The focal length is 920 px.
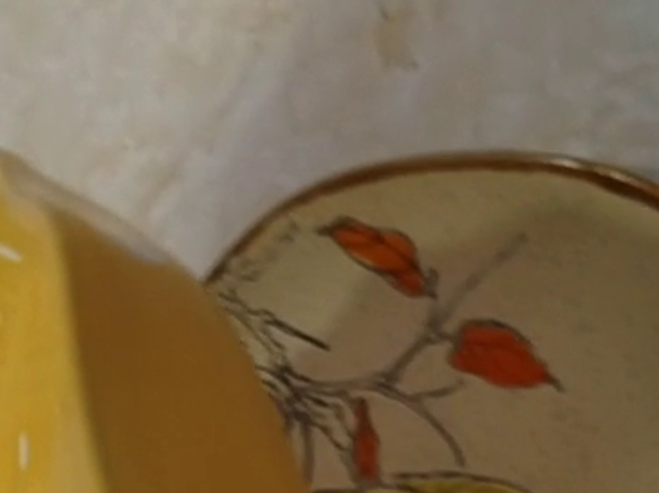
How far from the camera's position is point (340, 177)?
221 mm

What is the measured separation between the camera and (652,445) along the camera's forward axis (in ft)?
0.58

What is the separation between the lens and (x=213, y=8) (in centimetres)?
30.6

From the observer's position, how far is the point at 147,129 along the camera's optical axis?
0.32 metres

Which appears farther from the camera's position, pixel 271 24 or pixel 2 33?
pixel 2 33

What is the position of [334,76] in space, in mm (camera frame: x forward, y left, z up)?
(266, -2, 49)

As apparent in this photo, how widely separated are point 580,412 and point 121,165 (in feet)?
0.66

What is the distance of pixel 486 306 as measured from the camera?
209 mm

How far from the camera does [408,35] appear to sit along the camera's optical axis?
25.0 cm

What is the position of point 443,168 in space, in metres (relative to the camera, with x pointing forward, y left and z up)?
(0.202, -0.025, 0.017)

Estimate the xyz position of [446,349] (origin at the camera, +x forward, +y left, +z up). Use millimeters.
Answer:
(216, -28, -24)

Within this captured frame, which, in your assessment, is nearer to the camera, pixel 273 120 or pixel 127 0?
pixel 273 120

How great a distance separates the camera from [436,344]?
0.22 m

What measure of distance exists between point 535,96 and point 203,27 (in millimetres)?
134

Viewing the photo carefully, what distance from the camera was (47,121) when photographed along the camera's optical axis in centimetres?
36.8

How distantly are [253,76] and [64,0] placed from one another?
0.433 ft

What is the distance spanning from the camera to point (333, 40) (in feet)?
0.88

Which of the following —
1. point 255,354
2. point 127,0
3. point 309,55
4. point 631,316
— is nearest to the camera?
point 631,316

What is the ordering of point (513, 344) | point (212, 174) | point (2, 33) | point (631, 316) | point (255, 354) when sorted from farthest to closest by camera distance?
point (2, 33), point (212, 174), point (255, 354), point (513, 344), point (631, 316)

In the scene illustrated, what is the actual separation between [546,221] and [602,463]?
52 mm

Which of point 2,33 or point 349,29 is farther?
point 2,33

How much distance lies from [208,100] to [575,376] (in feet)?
0.53

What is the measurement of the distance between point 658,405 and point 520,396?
1.32 inches
